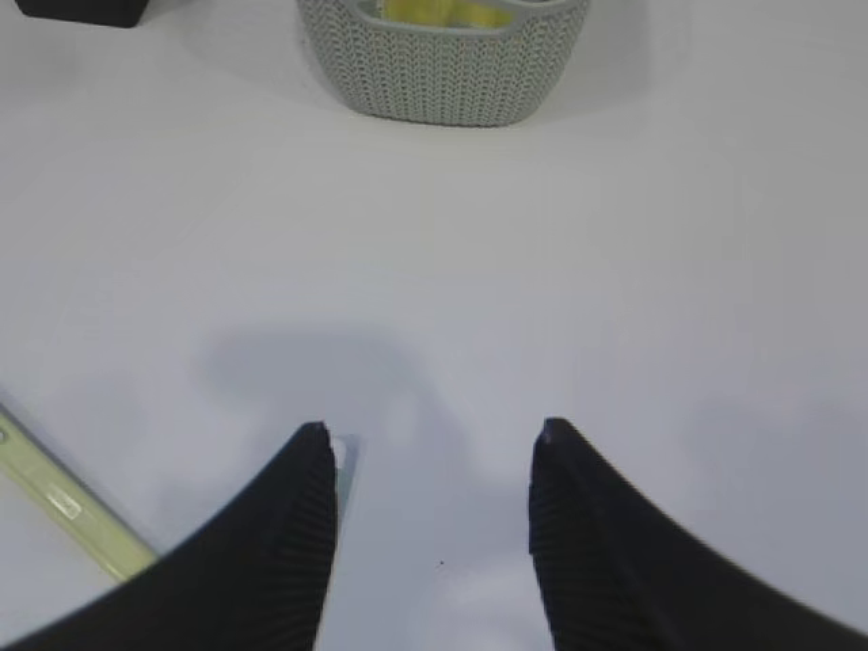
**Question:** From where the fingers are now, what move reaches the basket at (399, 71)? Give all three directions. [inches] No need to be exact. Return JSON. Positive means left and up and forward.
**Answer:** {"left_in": 0, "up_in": 2, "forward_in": 10}

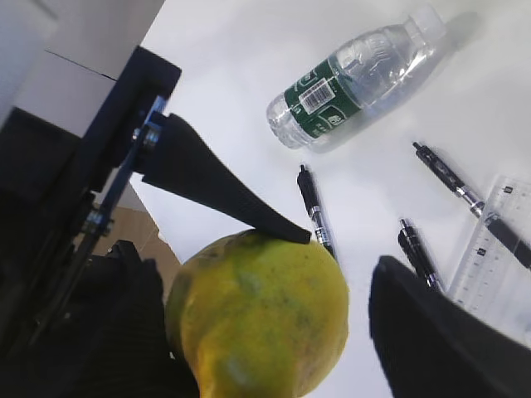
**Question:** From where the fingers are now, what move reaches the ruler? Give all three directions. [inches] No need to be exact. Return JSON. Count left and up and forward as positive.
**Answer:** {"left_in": -7, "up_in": -5, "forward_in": 6}

